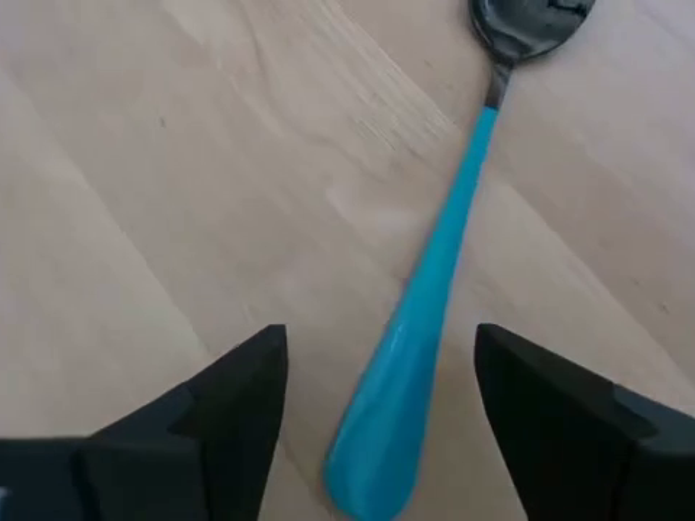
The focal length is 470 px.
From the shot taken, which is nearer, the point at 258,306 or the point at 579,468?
the point at 579,468

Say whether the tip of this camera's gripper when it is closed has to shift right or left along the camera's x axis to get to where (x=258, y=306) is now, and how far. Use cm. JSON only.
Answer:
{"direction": "left", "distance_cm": 2.8}

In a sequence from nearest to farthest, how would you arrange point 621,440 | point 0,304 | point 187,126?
point 621,440, point 0,304, point 187,126

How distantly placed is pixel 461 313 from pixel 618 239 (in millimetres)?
53

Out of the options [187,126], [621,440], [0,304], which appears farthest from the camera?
[187,126]

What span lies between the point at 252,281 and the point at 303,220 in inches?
0.80

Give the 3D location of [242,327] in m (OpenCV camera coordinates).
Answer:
(-0.024, 0.015, 0.106)

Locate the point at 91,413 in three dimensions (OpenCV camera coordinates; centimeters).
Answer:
(-5.3, 3.2, 9.5)

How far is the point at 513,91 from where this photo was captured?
14.3 cm

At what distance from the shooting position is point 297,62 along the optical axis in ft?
0.44

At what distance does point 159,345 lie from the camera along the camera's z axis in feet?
0.33

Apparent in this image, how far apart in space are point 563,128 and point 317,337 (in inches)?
3.84

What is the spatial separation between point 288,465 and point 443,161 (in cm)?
8.7

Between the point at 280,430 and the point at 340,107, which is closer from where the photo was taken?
the point at 280,430

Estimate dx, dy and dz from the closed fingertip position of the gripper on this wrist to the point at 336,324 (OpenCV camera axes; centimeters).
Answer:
(-1.0, -0.4, 0.1)

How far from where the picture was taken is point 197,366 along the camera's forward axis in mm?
102

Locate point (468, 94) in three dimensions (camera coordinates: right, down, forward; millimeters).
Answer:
(36, -49, 140)

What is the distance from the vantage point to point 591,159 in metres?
0.14

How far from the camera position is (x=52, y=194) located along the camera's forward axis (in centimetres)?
10.9

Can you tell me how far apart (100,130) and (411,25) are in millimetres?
96

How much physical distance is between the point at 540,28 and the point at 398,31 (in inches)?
1.77

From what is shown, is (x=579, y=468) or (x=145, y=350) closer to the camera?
(x=579, y=468)

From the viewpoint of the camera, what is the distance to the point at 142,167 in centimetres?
11.5

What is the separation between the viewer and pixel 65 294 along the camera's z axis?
0.335 feet

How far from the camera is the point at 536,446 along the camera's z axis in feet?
0.26

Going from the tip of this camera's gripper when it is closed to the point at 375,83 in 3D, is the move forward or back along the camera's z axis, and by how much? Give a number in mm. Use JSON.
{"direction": "forward", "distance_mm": 26}

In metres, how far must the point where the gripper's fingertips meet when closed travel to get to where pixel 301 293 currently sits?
0.02
